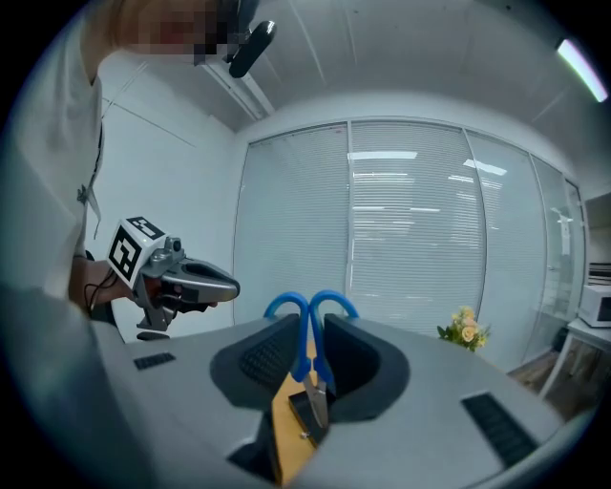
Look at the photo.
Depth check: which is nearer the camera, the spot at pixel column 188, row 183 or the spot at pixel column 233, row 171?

spot at pixel column 188, row 183

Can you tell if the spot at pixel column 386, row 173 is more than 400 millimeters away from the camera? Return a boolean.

true

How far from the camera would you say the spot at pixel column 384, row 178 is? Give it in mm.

893

